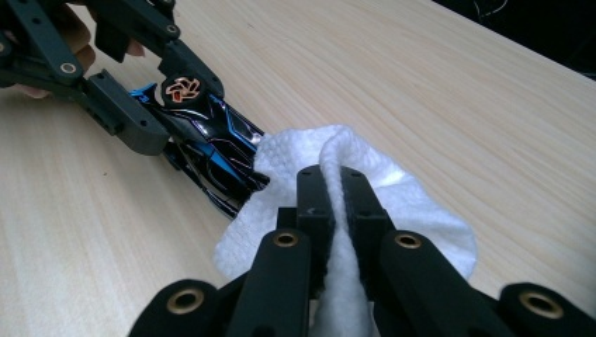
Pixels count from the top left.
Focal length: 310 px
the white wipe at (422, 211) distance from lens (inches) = 4.0
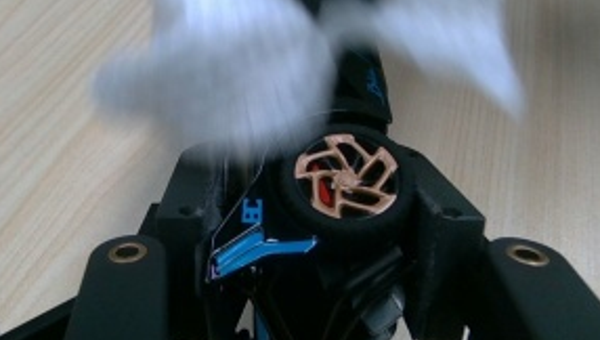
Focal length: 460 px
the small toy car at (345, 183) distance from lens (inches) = 3.2
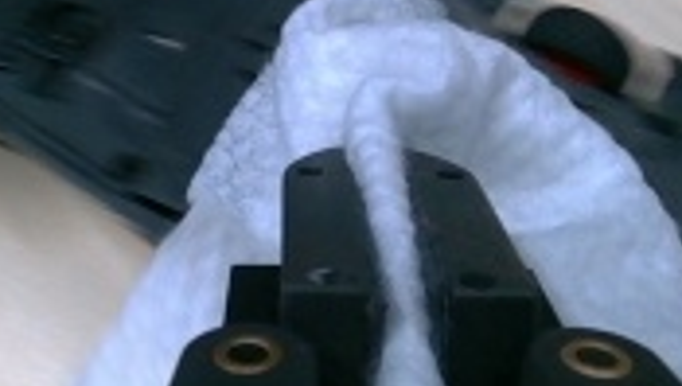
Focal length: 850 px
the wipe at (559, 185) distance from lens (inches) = 4.1
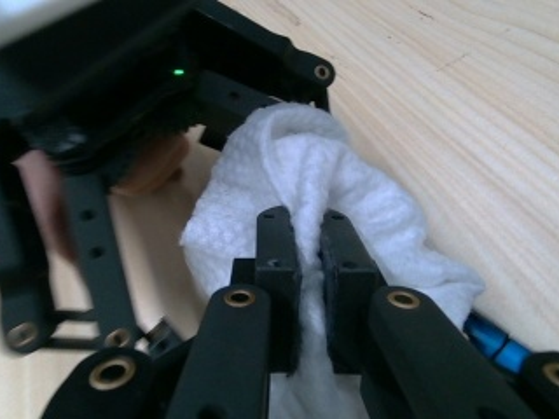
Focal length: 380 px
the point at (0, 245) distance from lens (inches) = 3.6
